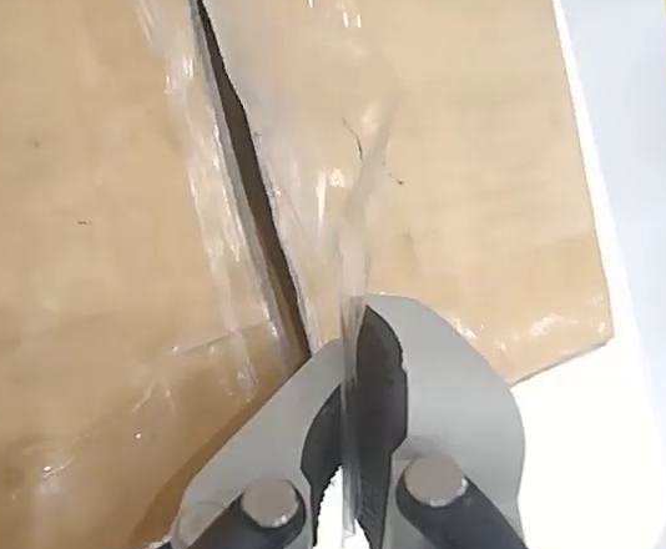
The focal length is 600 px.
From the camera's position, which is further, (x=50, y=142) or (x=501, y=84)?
(x=501, y=84)

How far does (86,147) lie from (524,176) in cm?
12.4

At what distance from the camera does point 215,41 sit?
130 mm

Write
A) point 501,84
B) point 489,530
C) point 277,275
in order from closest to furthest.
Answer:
point 489,530
point 277,275
point 501,84

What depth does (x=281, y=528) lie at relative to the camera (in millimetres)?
79

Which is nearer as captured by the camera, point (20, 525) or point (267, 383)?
point (20, 525)

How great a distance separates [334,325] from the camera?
12.9 centimetres

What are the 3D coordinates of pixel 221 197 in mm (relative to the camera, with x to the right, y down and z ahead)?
(-23, -14, 121)

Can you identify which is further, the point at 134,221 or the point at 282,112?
the point at 282,112

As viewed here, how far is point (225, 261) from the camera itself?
119 millimetres

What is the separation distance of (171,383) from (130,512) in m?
0.024

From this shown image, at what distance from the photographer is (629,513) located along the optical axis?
1.568 feet

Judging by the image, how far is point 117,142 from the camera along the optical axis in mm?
112

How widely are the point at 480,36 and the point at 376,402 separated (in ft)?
0.392

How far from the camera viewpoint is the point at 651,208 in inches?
70.52

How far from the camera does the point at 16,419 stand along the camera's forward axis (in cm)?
9.6

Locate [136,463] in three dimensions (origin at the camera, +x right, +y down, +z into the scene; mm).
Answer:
(-36, 34, 104)

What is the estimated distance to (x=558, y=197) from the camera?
19.2 centimetres

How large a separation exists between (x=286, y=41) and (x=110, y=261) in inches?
2.45

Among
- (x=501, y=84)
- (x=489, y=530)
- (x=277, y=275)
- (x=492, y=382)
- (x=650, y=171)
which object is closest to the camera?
(x=489, y=530)

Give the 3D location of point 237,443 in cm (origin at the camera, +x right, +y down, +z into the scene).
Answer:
(-1.7, 2.8, 9.7)

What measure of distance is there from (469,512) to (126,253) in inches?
2.90
